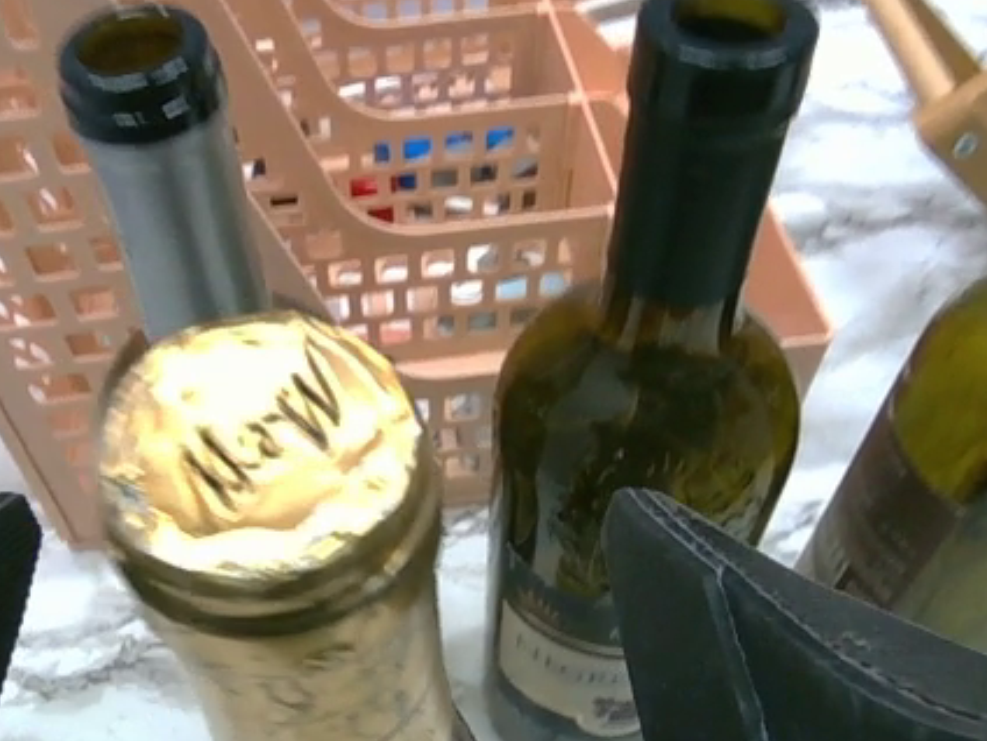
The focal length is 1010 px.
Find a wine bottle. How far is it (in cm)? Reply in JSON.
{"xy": [643, 383], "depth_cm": 21.7}
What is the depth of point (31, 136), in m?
0.28
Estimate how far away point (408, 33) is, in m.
0.54
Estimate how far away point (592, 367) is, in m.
0.22
